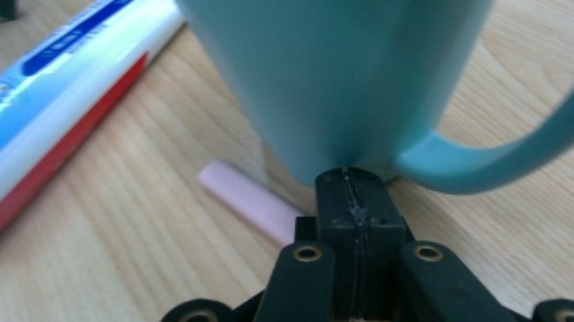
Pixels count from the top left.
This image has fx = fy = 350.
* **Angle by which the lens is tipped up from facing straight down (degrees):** 35
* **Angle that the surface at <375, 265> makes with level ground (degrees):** 44
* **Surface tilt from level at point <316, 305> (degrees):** 38
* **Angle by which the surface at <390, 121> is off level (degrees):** 84
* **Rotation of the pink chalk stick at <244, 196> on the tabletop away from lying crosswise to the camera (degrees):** 41
